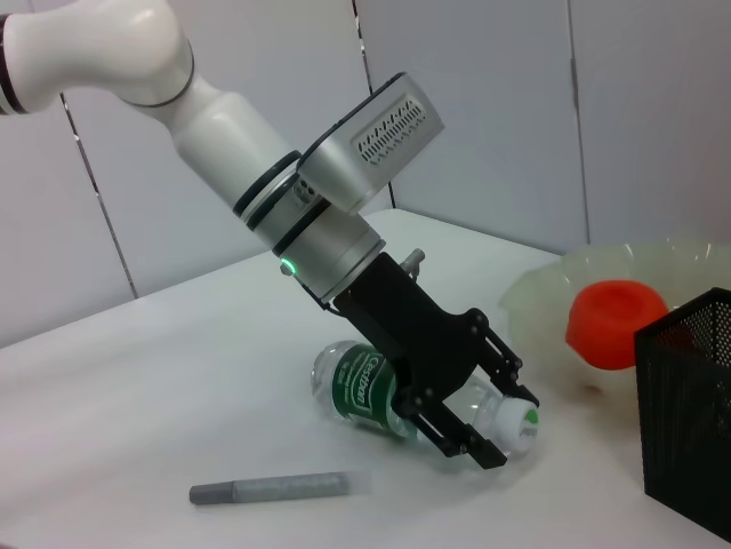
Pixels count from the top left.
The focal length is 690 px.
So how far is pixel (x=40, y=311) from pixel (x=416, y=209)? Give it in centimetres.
52.8 cm
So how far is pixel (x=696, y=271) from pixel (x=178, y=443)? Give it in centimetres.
45.6 cm
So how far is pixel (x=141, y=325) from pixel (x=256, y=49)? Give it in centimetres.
38.7 cm
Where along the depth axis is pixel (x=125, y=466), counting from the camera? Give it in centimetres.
56.1 cm
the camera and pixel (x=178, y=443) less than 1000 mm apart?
Yes
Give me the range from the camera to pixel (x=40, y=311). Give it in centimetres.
87.9 cm
